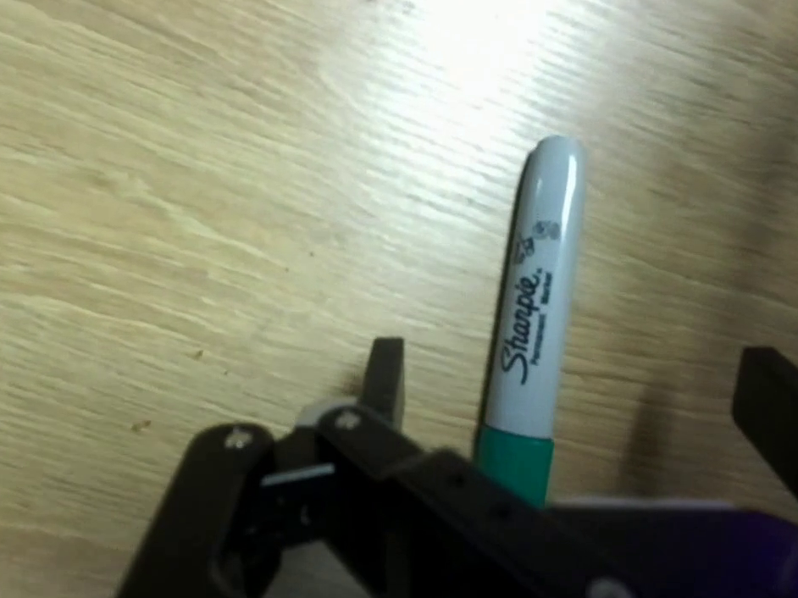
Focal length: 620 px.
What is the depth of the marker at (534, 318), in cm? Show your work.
Physical size ~ 2.0 cm
Edge pixels: (498, 313), (566, 323)
Size in the image = sqrt((566 - 498)**2 + (323 - 313)**2) = 69 px
Distance from the camera = focal length * physical size / size in the image = 620 * 2.0 / 69 = 18.0 cm
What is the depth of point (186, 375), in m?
0.184
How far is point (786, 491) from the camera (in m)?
0.207
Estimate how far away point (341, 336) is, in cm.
18.9
